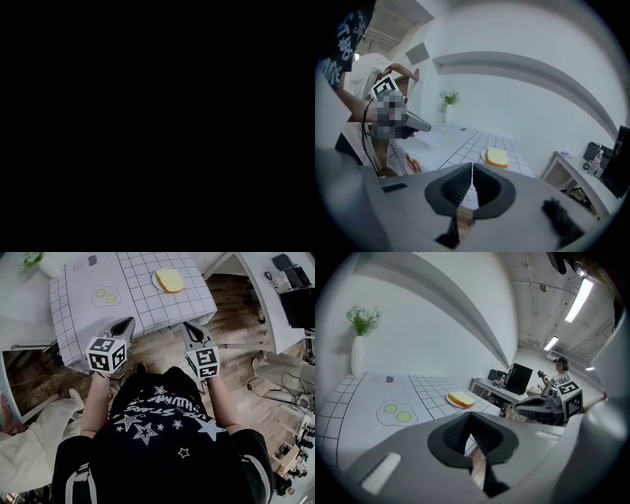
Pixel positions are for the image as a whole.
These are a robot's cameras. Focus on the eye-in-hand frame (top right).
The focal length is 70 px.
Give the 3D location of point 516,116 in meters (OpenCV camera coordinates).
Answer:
(0.400, -0.078, 0.626)

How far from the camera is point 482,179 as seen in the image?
0.270 feet

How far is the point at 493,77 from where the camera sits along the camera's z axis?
61.8 centimetres

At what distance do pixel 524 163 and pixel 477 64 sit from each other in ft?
2.991

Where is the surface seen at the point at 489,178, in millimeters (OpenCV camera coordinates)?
(18, 58, 71)

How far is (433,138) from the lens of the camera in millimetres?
430

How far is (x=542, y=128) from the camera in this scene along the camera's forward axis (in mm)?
562

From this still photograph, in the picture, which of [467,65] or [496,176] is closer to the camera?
[496,176]

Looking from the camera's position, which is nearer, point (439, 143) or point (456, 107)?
point (439, 143)

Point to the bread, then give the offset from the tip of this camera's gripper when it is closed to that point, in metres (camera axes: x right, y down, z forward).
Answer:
[497,157], offset (0.125, 0.099, 0.222)

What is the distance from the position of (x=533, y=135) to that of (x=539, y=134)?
0.065 metres

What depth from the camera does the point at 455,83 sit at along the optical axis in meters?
0.745

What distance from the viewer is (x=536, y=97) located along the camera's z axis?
0.533m

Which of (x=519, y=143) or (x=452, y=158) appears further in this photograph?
(x=519, y=143)

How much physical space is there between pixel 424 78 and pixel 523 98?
3.365ft

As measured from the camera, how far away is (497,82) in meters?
0.619

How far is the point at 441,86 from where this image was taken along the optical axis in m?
0.803

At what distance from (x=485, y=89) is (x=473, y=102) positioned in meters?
0.177
